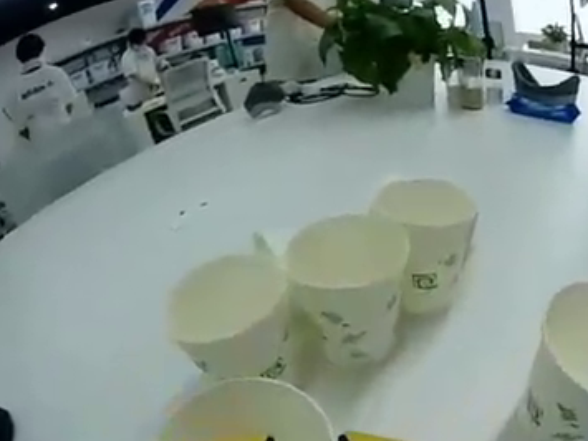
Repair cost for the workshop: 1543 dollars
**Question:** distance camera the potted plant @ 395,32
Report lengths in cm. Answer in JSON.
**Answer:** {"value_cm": 62.8}

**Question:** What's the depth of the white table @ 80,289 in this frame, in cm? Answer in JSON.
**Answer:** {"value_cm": 39.7}

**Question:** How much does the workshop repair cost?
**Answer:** The workshop repair costs 1543 dollars.

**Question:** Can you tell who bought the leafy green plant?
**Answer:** No, I can't tell from the picture who bought it.

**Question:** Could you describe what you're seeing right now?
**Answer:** I see several pale paper cups on a white table, with a leafy green plant, a blue pack and people near shelves in the background.

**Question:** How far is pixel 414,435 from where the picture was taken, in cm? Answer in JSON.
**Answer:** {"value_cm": 16.9}

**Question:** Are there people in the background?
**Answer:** Yes, there are.

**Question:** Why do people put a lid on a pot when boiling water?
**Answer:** A lid keeps the heat in, so the water boils faster.

